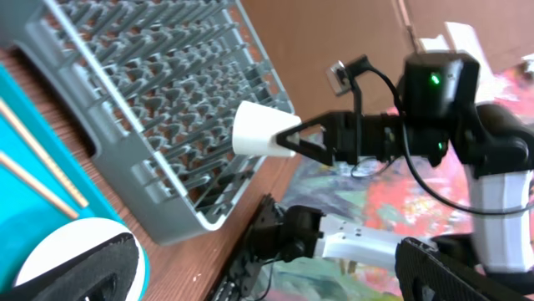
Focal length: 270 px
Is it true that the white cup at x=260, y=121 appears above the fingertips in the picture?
Yep
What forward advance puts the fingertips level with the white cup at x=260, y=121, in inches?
10.5 in
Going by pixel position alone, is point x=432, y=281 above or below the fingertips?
Below
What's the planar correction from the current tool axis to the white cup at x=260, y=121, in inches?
Left 0.4 in, down 1.9 in
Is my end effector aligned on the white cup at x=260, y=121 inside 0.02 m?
Nope
